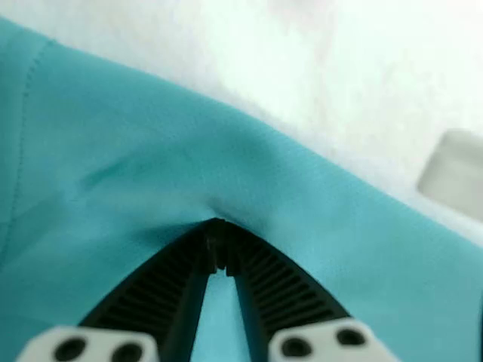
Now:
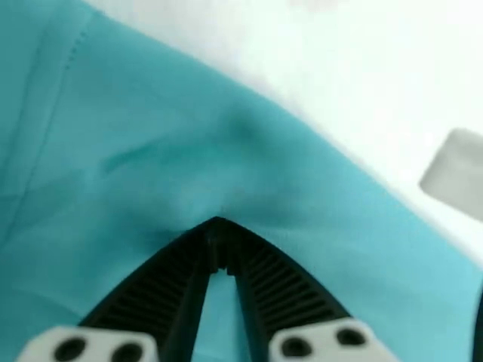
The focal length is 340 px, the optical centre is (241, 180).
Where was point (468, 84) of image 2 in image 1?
[429, 61]
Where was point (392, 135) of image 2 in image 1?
[360, 123]
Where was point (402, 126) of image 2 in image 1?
[368, 112]
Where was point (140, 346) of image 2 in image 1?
on the gripper
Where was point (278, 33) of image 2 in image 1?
[228, 40]
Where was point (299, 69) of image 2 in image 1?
[254, 72]
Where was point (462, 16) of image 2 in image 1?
out of view
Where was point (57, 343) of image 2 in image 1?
on the gripper
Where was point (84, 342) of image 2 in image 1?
on the gripper
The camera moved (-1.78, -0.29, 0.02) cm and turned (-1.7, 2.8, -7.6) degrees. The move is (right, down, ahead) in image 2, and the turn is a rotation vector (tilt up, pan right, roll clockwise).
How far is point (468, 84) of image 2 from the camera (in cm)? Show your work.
Same point in image 1: (429, 61)
Lens distortion: small
Without the rotation = (429, 61) rotated by (1.7, -2.8, 7.6) degrees = (424, 77)
Disparity in x = 424 - 468 = -44 px
Pixels from centre = 424 - 241 = 183 px
Depth = (focal length × move right - pixels from centre × move ahead) / disparity = (340 × (-1.78) - 183 × 0.02) / (-44) = (-605.2 - 3.66) / (-44) = -608.86 / (-44) = 13.8 cm
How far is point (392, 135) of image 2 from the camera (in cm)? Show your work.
Same point in image 1: (360, 123)
Lens distortion: small
Without the rotation = (360, 123) rotated by (1.7, -2.8, 7.6) degrees = (349, 129)
Disparity in x = 349 - 392 = -43 px
Pixels from centre = 349 - 241 = 108 px
Depth = (focal length × move right - pixels from centre × move ahead) / disparity = (340 × (-1.78) - 108 × 0.02) / (-43) = (-605.2 - 2.16) / (-43) = -607.36 / (-43) = 14.1 cm
